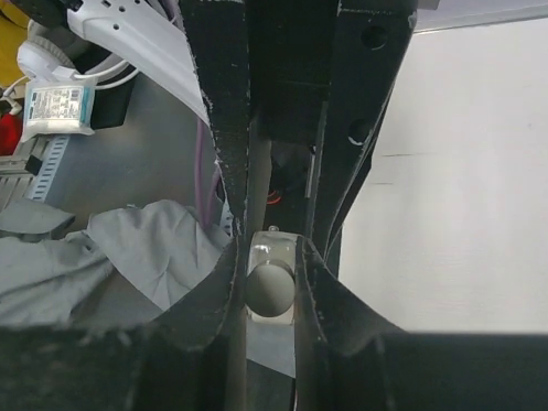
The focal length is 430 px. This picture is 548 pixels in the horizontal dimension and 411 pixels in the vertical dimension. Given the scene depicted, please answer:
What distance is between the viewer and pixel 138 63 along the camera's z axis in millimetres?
430

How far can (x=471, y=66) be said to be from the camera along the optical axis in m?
0.57

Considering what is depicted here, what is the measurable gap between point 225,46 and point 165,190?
0.52 metres

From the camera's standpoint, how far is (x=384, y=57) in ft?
0.41

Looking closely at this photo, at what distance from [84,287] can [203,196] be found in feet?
0.65

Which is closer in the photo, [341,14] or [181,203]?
[341,14]

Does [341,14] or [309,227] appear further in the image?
[309,227]

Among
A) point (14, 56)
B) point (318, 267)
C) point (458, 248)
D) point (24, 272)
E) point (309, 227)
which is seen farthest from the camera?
point (14, 56)

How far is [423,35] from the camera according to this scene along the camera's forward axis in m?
0.62

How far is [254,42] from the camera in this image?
5.51 inches

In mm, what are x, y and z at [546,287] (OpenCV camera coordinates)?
(275, 82, 430)

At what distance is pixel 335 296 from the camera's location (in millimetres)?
94

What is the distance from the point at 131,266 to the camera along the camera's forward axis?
20.49 inches

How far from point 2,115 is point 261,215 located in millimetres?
2498

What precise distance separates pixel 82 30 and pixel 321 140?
0.36 m

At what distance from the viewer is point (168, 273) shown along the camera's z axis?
51.1 centimetres

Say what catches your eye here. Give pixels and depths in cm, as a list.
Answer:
- grey sleeve (88, 260): 57.7 cm

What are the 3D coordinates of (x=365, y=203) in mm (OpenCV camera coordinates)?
(114, -3, 533)
